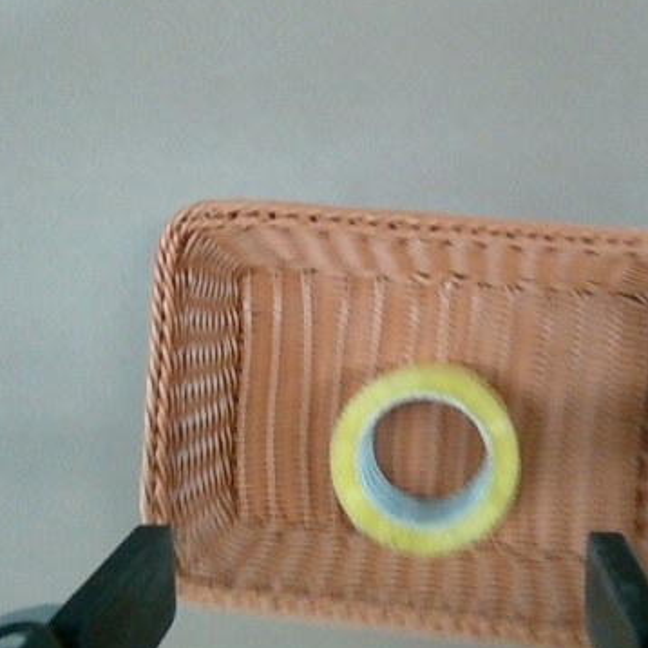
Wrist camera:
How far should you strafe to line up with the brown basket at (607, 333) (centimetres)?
My estimate is 12.7 cm to the right.
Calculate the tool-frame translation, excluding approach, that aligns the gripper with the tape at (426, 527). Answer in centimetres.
Move the gripper 1.0 cm to the right and 9.4 cm down.
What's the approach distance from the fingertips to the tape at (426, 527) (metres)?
Roughly 0.250 m ahead of the tips.
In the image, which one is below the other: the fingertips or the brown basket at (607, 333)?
In the image, the fingertips are below the brown basket at (607, 333).
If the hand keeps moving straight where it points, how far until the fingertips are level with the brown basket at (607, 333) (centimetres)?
About 29.2 cm along the axis.
